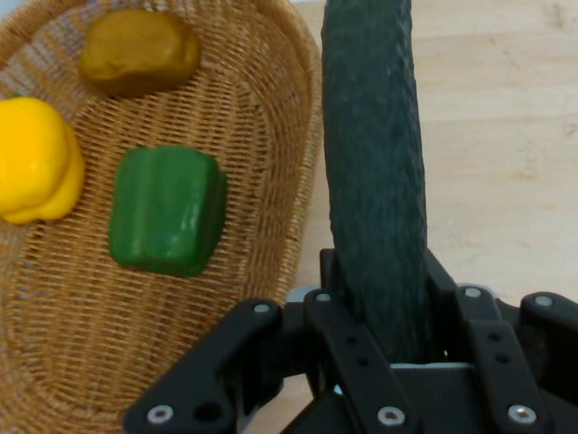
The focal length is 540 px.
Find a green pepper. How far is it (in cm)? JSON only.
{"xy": [167, 212], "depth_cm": 32.6}
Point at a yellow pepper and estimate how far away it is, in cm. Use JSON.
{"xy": [32, 163], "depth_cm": 34.8}
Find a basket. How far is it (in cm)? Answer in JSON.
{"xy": [272, 108], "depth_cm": 40.3}
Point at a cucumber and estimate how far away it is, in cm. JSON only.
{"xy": [375, 173], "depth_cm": 15.2}
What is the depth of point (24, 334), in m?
0.378
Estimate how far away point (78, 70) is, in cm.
43.1
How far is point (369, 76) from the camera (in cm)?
15.4
